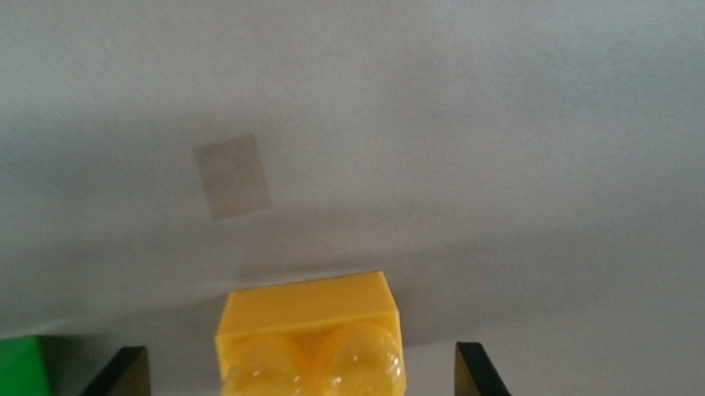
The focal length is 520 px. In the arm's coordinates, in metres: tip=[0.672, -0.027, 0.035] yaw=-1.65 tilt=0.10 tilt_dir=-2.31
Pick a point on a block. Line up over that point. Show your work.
Block: pixel (299, 346)
Going straight down, the gripper lands at: (304, 350)
Error right in the picture ≈ -0.001 m
Error up in the picture ≈ 0.000 m
Picture right, in the arm's axes = (cos(yaw), sin(yaw)) = (cos(-1.65), sin(-1.65)) = (-0.079, -0.997)
Picture up, in the arm's axes = (-sin(yaw), cos(yaw)) = (0.997, -0.079)
Move = error right × picture right + error up × picture up = -0.001 × (-0.079, -0.997) + 0.000 × (0.997, -0.079) = (0.000, 0.001) m
Goal = tip + move = (0.672, -0.027) + (0.000, 0.001) = (0.672, -0.026) m
Length of the move = √(0.000² + 0.001²) = 0.001 m
Already lined up (within 0.02 m)? 0.001 < 0.02, so yes
